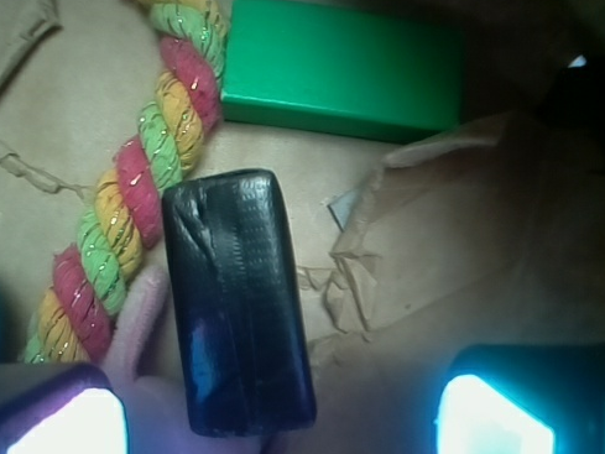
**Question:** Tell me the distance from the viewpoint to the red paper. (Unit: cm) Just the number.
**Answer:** Red paper not found

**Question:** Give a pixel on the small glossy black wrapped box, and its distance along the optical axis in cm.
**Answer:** (240, 301), 6.8 cm

